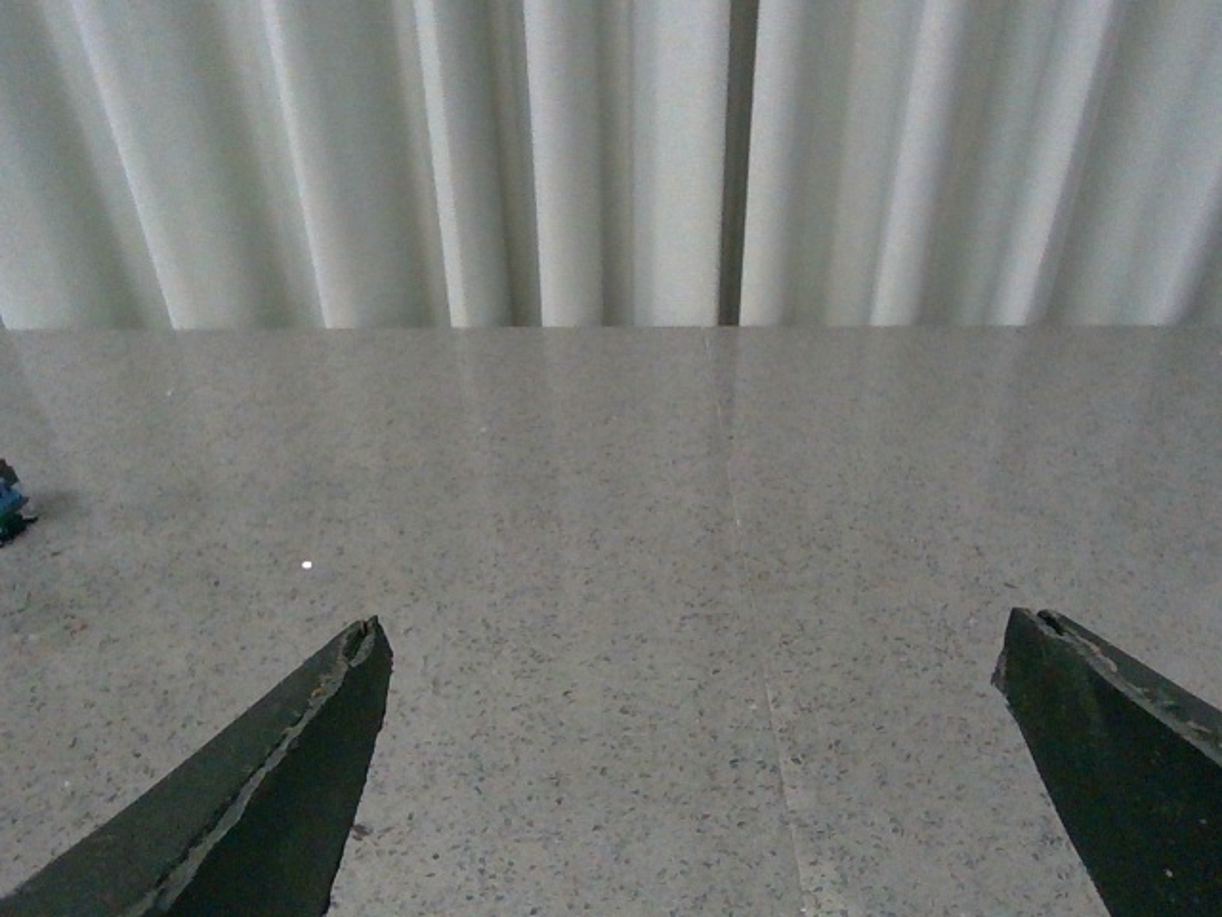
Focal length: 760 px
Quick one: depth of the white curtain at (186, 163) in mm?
649 millimetres, roughly.
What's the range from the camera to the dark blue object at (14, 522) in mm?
Roughly 411 millimetres.
